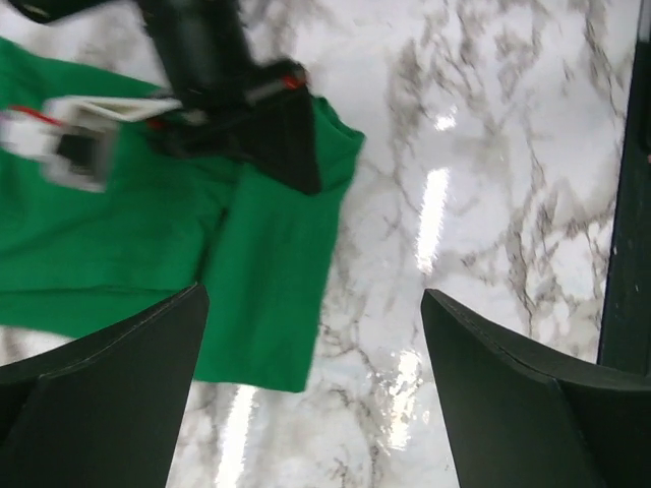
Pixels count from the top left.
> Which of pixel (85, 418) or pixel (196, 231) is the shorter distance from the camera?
Pixel (85, 418).
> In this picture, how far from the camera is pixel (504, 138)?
35.1 centimeters.
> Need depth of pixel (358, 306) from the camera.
32.4 centimeters.
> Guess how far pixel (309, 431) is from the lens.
31.0 centimeters.
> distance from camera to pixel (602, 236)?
34.6 centimeters.
